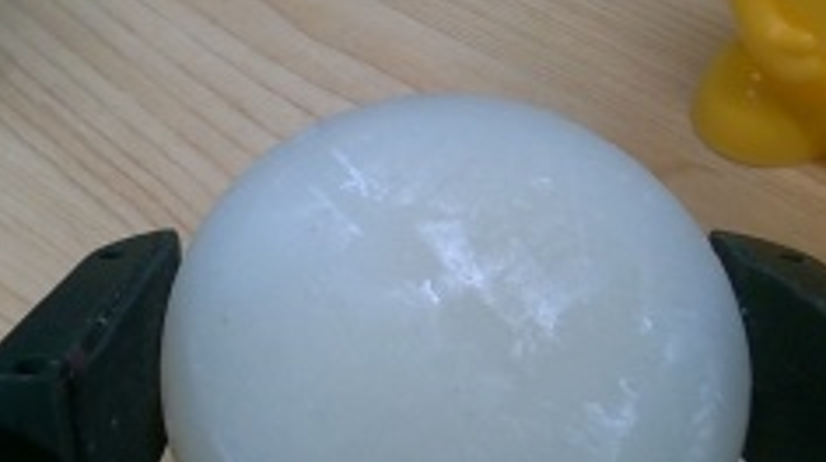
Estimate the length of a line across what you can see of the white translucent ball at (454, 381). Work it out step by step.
Actual size: about 6.3 cm
Edges: (166, 381), (747, 381)
Size in pixels = 747 - 166 = 581 px
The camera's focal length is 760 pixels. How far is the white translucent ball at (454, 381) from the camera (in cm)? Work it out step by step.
Distance from the camera = focal length * actual size / size in pixels = 760 * 6.3 / 581 = 8.2 cm
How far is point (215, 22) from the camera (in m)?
0.192
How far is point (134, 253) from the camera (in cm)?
9.2
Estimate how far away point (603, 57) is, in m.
0.177
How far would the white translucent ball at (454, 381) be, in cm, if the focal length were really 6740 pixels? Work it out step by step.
Distance from the camera = focal length * actual size / size in pixels = 6740 * 6.3 / 581 = 73.1 cm
